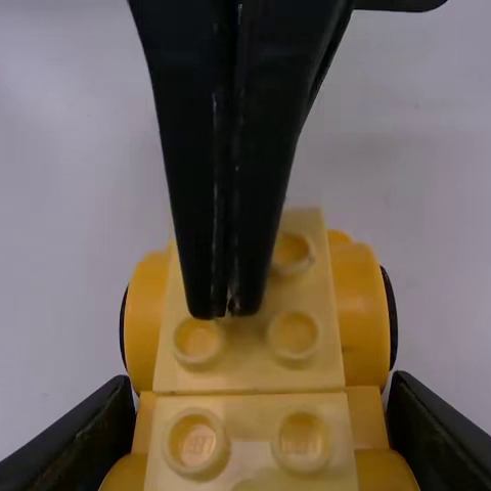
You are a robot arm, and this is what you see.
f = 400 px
Prompt: Give me the fingertip distance to the block @ (277, 442).
(A) 3 cm (B) 8 cm (C) 5 cm
Response: A

